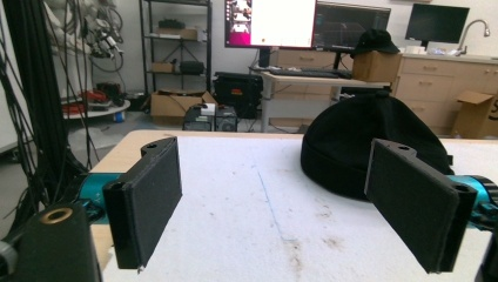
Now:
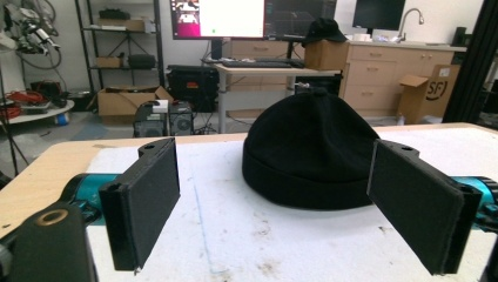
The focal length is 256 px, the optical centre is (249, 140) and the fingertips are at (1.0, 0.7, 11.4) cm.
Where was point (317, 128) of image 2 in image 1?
[378, 126]
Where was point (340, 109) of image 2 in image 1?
[401, 111]
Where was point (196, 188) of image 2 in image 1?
[260, 174]
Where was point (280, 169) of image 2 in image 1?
[341, 161]
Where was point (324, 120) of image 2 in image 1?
[386, 120]
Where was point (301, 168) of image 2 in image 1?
[362, 162]
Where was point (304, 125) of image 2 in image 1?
[365, 124]
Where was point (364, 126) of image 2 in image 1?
[424, 129]
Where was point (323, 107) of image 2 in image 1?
[385, 108]
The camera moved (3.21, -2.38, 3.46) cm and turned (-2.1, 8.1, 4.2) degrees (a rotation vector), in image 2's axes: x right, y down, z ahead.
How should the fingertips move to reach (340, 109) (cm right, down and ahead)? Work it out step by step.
Same point in image 1: (401, 111)
Lens distortion: small
Without the rotation = (401, 111) rotated by (2.1, -8.1, -4.2) degrees = (354, 95)
Disparity in x = 354 − 340 = 14 px
Pixels from centre = 354 − 249 = 105 px
Depth = (focal length × move right − pixels from centre × move ahead) ÷ disparity = (256 × 3.21 − 105 × 3.46) ÷ 14 = (821.76 − 363.3) ÷ 14 = 458.46 ÷ 14 = 32.7 cm
Right of the camera = (x − centre x) × depth ÷ focal length = (340 − 249) × 32.7 ÷ 256 = 11.6 cm
Down from the camera = (y − centre y) × depth ÷ focal length = (109 − 140) × 32.7 ÷ 256 = -4.0 cm
From the fingertips = (right, down, depth) − fingertips = (11.6, -4.0, 32.7) − (1.0, 0.7, 11.4) = (10.6, -4.7, 21.3) cm
Is that point where the fingertips would close? no
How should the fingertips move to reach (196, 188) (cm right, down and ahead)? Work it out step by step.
Same point in image 1: (260, 174)
Lens distortion: small
Without the rotation = (260, 174) rotated by (2.1, -8.1, -4.2) degrees = (226, 165)
Disparity in x = 226 − 196 = 30 px
Pixels from centre = 226 − 249 = -23 px
Depth = (focal length × move right − pixels from centre × move ahead) ÷ disparity = (256 × 3.21 − (-23) × 3.46) ÷ 30 = (821.76 − (-79.58)) ÷ 30 = 901.34 ÷ 30 = 30.0 cm
Right of the camera = (x − centre x) × depth ÷ focal length = (196 − 249) × 30.0 ÷ 256 = -6.2 cm
Down from the camera = (y − centre y) × depth ÷ focal length = (188 − 140) × 30.0 ÷ 256 = 5.6 cm
From the fingertips = (right, down, depth) − fingertips = (-6.2, 5.6, 30.0) − (1.0, 0.7, 11.4) = (-7.2, 4.9, 18.6) cm
Is that point where the fingertips would close? no
